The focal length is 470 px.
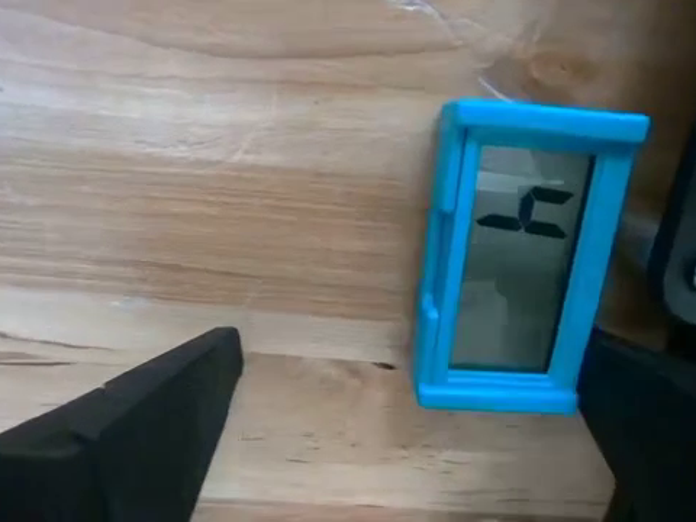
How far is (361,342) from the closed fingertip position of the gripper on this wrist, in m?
0.012

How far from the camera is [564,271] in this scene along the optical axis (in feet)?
0.314

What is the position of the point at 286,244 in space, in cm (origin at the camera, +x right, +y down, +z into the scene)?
(-1.3, -0.4, 10.4)

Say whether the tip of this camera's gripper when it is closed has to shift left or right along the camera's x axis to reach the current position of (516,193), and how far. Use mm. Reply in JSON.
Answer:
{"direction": "right", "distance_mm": 19}

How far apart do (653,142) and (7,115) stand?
0.135 m

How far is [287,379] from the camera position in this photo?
11.4 centimetres

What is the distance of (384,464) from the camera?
122 millimetres

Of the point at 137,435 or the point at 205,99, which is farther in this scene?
the point at 205,99

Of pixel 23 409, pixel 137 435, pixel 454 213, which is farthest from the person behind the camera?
pixel 23 409

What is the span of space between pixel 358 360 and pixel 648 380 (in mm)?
60

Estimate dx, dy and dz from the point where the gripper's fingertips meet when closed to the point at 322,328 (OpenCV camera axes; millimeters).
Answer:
(-20, -3, 1)

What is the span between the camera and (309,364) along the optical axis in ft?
0.370

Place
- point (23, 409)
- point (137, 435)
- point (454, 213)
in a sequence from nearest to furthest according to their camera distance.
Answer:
point (137, 435)
point (454, 213)
point (23, 409)

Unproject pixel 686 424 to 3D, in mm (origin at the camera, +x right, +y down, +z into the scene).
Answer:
(53, 25, 70)

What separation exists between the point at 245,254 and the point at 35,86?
0.169 feet

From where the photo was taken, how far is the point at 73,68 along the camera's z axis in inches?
3.61

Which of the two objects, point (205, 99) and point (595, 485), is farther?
point (595, 485)

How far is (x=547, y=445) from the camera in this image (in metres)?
0.123

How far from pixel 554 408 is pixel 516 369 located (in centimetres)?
1.2

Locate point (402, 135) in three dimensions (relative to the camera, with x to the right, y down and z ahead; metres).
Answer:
(0.011, -0.026, 0.098)

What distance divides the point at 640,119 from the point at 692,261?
0.028 m

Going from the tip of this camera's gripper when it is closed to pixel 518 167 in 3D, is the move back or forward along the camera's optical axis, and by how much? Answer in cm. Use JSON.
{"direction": "back", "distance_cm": 1.8}

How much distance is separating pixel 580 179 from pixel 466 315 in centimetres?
3.6

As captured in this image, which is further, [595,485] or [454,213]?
[595,485]

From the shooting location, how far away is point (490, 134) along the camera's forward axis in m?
0.086

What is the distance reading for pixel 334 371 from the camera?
0.372 feet

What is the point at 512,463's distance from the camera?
0.407ft
